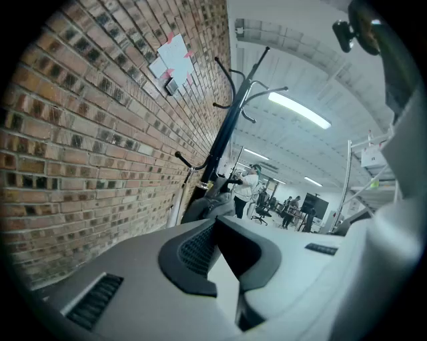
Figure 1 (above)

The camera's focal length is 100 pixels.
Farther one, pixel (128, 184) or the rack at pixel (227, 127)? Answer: I'd go with pixel (128, 184).
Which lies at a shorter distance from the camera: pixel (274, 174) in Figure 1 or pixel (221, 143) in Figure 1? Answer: Looks like pixel (221, 143) in Figure 1.
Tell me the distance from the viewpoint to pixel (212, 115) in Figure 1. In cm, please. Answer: About 124.1 cm from the camera.
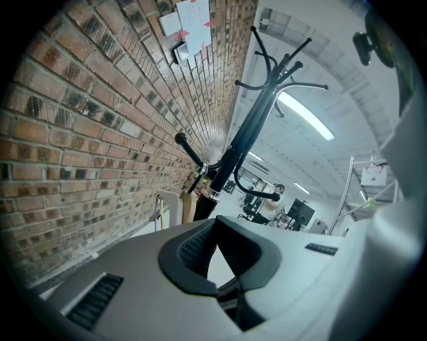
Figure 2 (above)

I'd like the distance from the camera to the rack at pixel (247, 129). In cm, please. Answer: 23.5 cm.
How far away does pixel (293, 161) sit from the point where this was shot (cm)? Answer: It's roughly 326.8 cm from the lens.
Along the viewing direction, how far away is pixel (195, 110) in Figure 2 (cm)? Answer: Its depth is about 74.3 cm.
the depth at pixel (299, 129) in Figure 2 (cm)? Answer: Roughly 188.9 cm.
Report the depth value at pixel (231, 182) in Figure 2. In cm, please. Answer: Pixel (231, 182) in Figure 2 sits about 607.1 cm away.
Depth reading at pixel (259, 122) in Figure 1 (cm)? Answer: 262.8 cm, roughly.
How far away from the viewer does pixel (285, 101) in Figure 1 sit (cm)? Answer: Pixel (285, 101) in Figure 1 sits about 114.3 cm away.
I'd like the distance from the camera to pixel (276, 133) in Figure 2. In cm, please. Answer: 256.2 cm or so.
